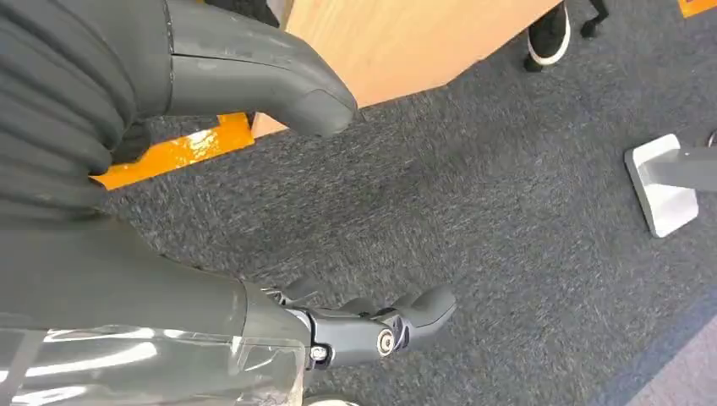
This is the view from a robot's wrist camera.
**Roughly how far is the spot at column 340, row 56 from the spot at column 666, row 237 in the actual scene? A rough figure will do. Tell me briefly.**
Best guess: 139 cm.

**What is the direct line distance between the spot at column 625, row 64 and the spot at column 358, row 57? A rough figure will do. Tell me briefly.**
roughly 125 cm

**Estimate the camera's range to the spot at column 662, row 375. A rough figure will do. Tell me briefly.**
I'd say 120 cm.

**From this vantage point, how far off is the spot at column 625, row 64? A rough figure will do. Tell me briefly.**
That's 134 cm.

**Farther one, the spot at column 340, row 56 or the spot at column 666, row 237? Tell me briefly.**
The spot at column 666, row 237 is further.

